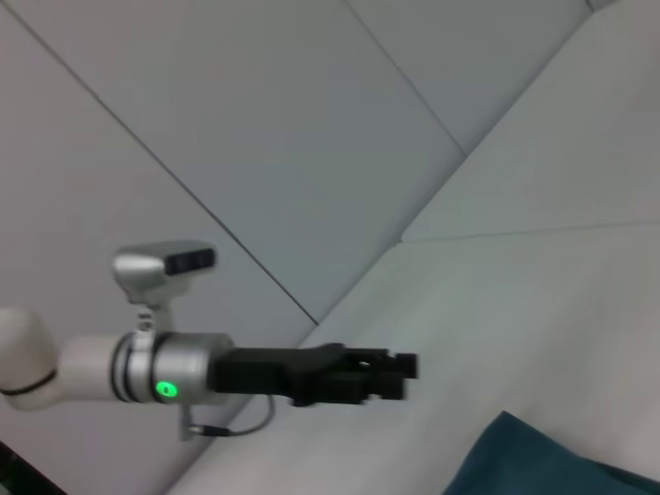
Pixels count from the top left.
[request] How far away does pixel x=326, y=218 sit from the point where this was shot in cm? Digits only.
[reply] 95.0
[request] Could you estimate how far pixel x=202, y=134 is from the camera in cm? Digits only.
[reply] 86.5
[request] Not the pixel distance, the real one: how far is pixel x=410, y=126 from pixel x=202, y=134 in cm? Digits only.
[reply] 33.4
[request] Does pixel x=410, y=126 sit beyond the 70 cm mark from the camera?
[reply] Yes
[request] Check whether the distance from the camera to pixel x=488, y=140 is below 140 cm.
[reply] Yes
